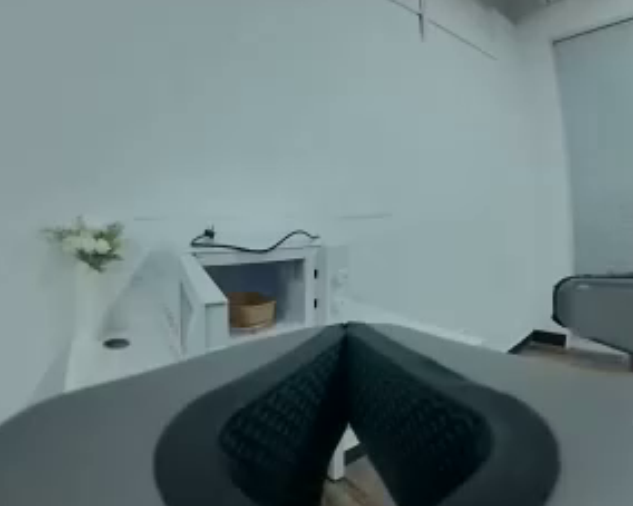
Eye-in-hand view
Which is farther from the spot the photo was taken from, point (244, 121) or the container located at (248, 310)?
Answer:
Point (244, 121) is the more distant one.
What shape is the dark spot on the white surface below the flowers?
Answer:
It is a flattened round shape, like an oval.
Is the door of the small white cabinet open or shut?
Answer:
The cabinet door is open.
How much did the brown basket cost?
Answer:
I can't tell the basket's price from the photo.
